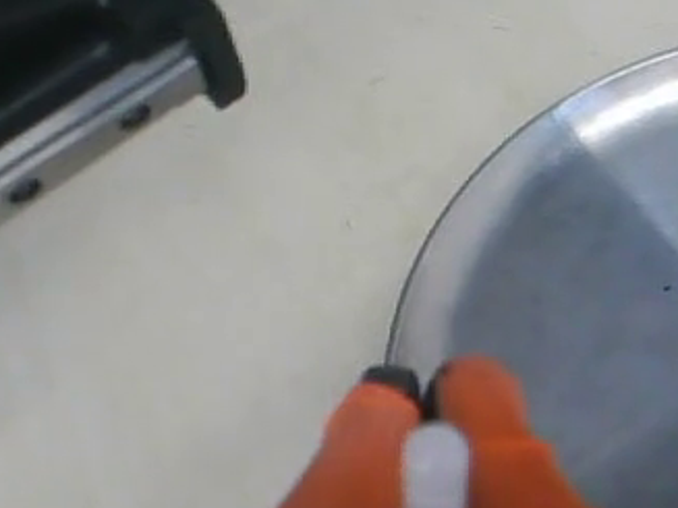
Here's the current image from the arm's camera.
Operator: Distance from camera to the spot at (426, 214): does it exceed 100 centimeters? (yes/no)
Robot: No.
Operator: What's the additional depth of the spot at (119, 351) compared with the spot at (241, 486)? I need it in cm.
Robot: ~7.0 centimeters.
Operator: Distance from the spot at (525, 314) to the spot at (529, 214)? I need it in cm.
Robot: ~4.2 centimeters.
